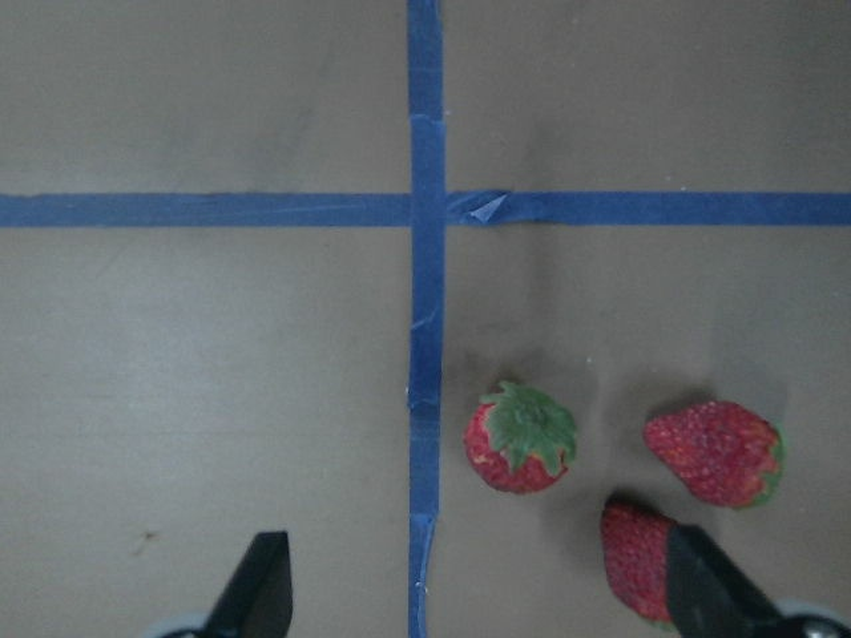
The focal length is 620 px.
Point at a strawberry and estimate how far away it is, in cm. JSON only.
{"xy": [519, 437], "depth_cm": 17.5}
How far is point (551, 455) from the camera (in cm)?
17.5
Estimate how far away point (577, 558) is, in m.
0.215
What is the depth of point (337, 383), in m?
0.199
